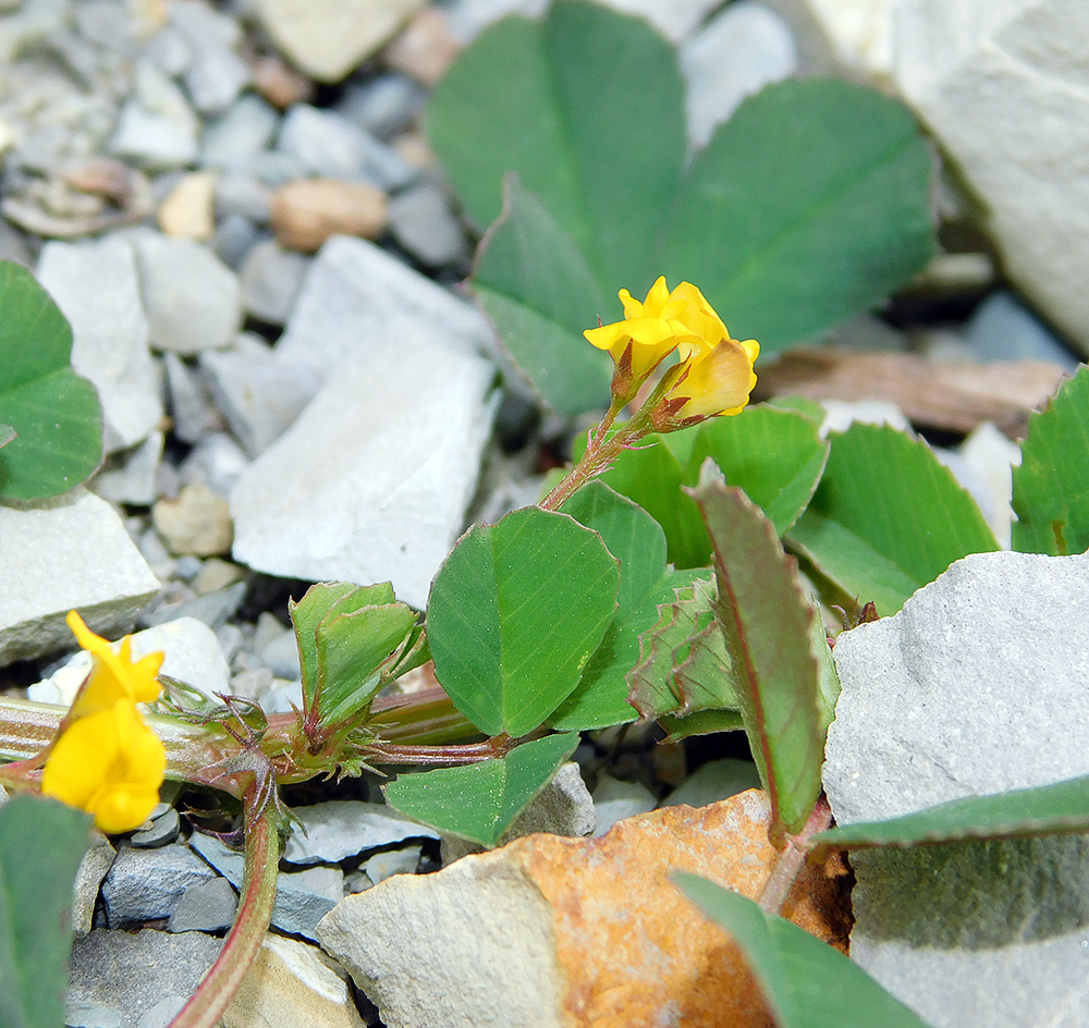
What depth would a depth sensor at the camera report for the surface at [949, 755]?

0.081 metres

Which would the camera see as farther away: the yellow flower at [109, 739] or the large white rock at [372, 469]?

the large white rock

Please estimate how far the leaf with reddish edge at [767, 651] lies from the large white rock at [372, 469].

0.036 metres

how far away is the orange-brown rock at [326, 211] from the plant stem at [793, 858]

0.067 metres

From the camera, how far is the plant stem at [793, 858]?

0.081 metres

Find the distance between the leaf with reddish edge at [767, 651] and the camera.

0.076 metres

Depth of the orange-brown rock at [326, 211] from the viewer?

0.124 metres

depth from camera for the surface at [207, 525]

0.106 metres

